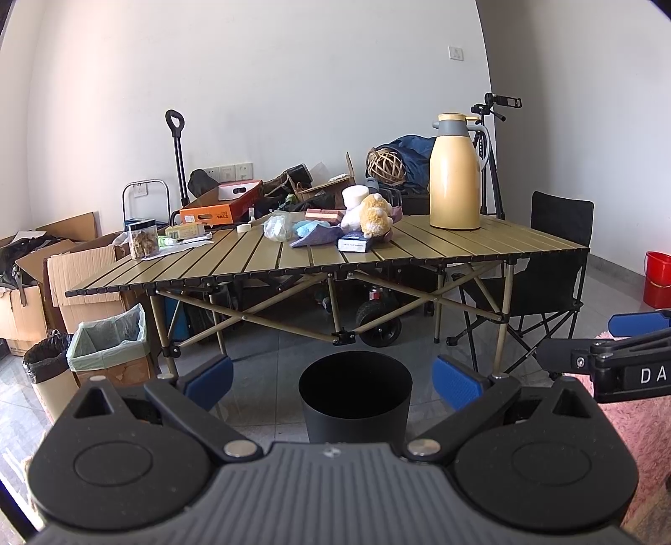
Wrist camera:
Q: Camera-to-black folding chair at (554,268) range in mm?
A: It's about 836 mm away.
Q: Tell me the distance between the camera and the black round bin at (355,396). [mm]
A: Estimated at 687 mm.
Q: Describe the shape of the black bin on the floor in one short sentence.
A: It is a round, open-topped bin that narrows slightly toward the bottom.
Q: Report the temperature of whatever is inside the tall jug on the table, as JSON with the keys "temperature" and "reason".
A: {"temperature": null, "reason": "The photo can't show how hot or cold the jug's contents are."}
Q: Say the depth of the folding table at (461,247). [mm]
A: Maybe 594 mm.
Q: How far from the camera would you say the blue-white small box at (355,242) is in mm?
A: 581 mm, roughly.
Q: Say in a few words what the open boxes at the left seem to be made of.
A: Brown cardboard
